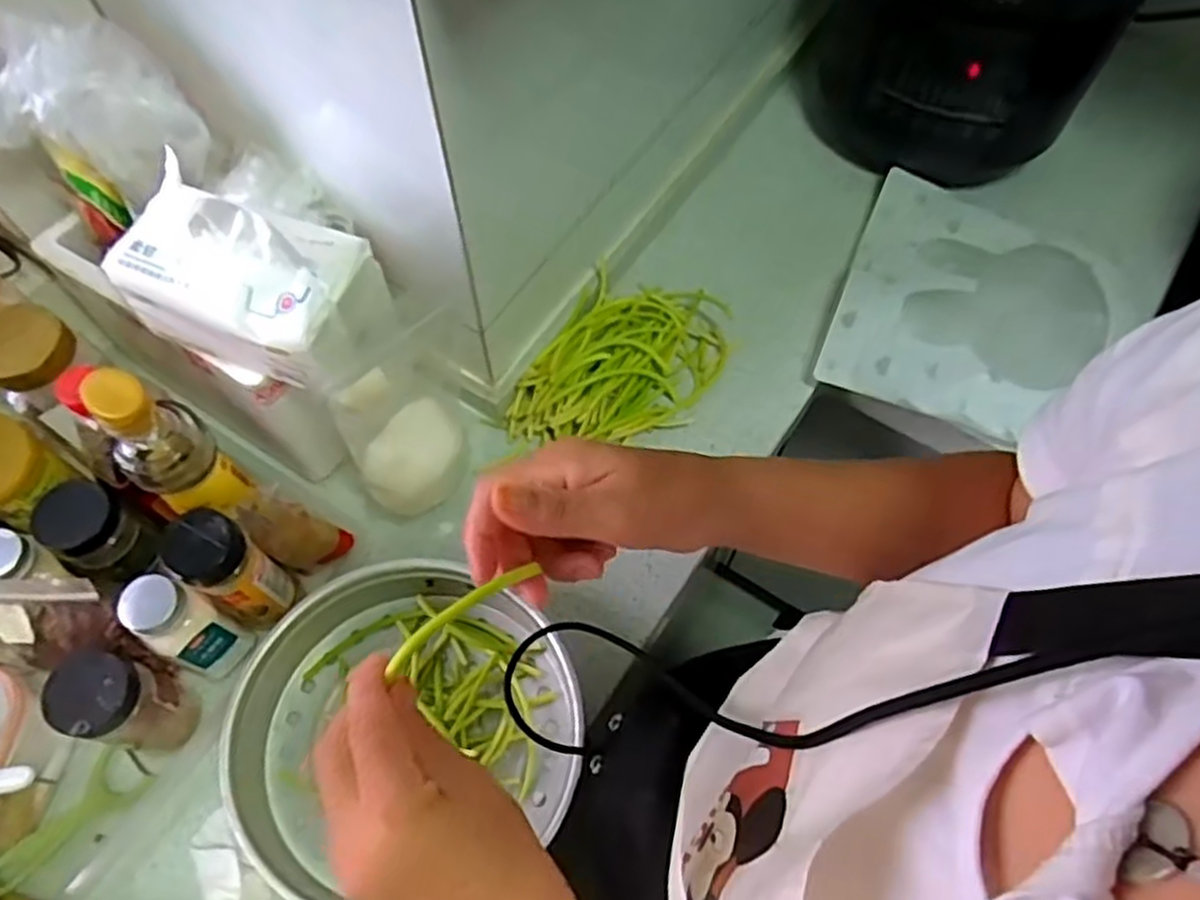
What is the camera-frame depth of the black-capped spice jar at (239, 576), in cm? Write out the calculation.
Opposite edges: (173, 520), (281, 619)
Actual size across the line of sight ≈ 11.3 cm
Size in pixels = √((281 − 173)² + (619 − 520)²) = 147 px
Focal length ≈ 770 px
Depth = focal length × actual size ÷ size in pixels = 770 × 11.3 ÷ 147 = 59.2 cm
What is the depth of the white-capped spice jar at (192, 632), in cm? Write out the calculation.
Opposite edges: (128, 583), (232, 670)
Actual size across the line of sight ≈ 10.5 cm
Size in pixels = √((232 − 128)² + (670 − 583)²) = 136 px
Depth = focal length × actual size ÷ size in pixels = 770 × 10.5 ÷ 136 = 59.4 cm
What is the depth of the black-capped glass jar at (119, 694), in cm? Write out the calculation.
Opposite edges: (44, 680), (195, 731)
Actual size across the line of sight ≈ 11.9 cm
Size in pixels = √((195 − 44)² + (731 − 680)²) = 159 px
Depth = focal length × actual size ÷ size in pixels = 770 × 11.9 ÷ 159 = 57.6 cm
